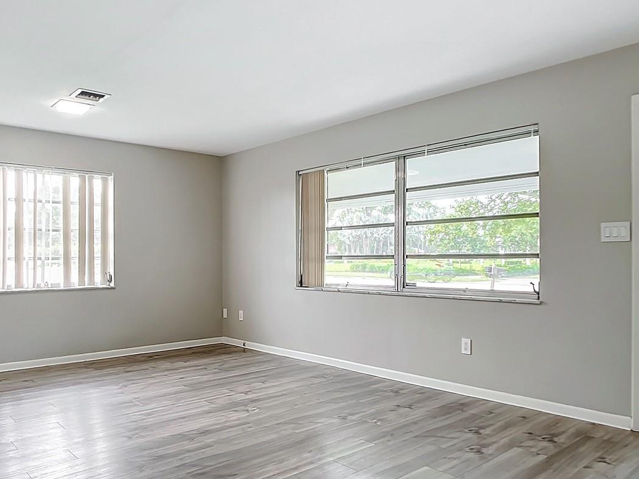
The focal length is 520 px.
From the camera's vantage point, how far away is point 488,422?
3511 mm

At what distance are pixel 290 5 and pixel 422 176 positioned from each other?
7.42ft

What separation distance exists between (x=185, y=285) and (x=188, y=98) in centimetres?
286

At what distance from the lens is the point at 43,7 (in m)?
2.92

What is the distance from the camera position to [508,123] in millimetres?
4099

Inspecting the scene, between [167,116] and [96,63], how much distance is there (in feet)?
4.45

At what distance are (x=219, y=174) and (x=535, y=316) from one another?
15.2ft

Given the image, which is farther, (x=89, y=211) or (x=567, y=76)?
(x=89, y=211)

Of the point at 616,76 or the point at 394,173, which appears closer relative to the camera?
the point at 616,76

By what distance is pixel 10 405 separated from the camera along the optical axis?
401cm

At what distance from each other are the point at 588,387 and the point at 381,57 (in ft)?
8.84

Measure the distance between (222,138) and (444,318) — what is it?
331 centimetres

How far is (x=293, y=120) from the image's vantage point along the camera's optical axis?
17.5 feet

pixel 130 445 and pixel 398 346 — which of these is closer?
pixel 130 445

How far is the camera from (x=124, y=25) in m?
3.15

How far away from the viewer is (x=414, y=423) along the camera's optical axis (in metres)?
3.50

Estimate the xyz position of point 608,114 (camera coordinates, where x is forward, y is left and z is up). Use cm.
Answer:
(355, -196, 84)

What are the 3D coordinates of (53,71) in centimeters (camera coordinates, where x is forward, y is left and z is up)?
(388, 195, 123)

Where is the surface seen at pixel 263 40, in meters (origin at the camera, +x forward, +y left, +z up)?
(3.37, 0.36, 1.26)

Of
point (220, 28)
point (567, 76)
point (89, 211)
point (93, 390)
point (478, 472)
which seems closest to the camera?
point (478, 472)

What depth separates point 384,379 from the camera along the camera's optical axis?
15.8 ft

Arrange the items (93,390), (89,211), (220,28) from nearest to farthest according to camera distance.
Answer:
(220,28), (93,390), (89,211)

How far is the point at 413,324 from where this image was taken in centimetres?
467
